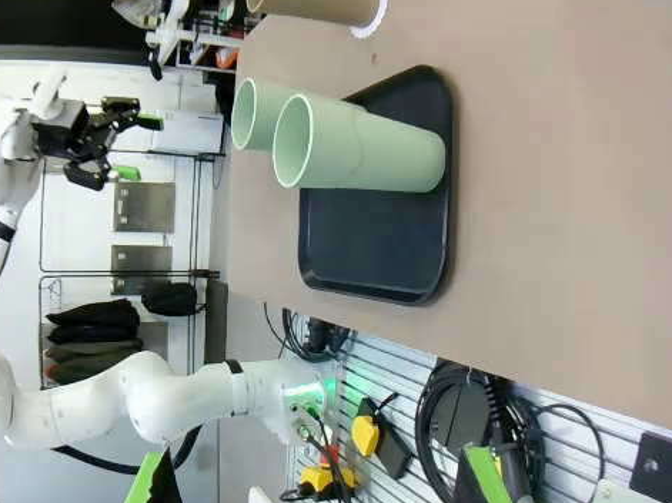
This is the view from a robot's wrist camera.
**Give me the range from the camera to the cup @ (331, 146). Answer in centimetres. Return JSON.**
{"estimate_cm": 43}

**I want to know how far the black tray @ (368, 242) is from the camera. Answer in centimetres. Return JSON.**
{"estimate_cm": 63}

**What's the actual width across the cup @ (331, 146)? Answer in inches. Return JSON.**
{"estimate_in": 3}

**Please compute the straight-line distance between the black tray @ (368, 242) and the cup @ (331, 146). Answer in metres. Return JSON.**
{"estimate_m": 0.22}

